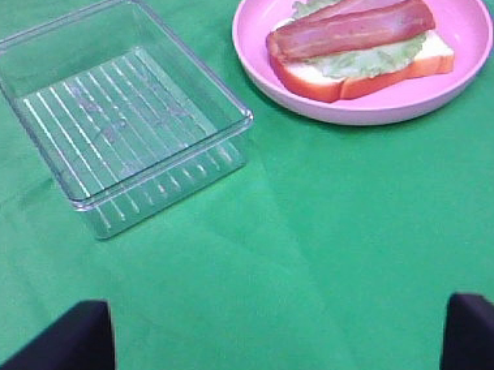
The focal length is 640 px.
**If the robot picked up the plate at 462,13, would it need to carry it left or right to reach the sandwich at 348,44?**
left

**which way does the plate at 462,13 need to move to get to the bacon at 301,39? left or right?**
left

